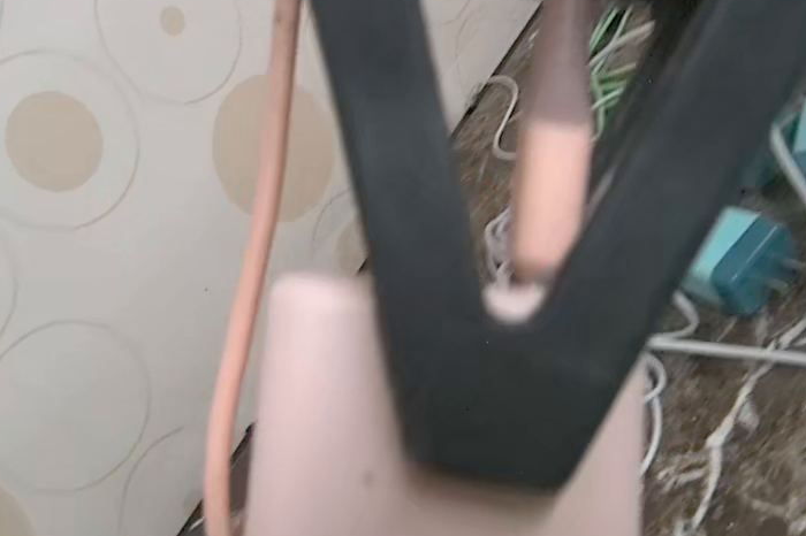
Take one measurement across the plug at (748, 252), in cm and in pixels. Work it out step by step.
True span ≈ 4.7 cm
Opposite edges: (716, 309), (770, 217)
Apparent span = √((770 − 716)² + (309 − 217)²) = 107 px
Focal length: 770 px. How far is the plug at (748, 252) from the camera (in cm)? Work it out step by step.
Distance = focal length × true span ÷ apparent span = 770 × 4.7 ÷ 107 = 33.8 cm
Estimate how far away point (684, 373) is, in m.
0.368
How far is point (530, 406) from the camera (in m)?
0.069
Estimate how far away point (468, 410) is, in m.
0.070
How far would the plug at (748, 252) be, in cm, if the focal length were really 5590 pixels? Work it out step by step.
Distance = focal length × true span ÷ apparent span = 5590 × 4.7 ÷ 107 = 245.5 cm
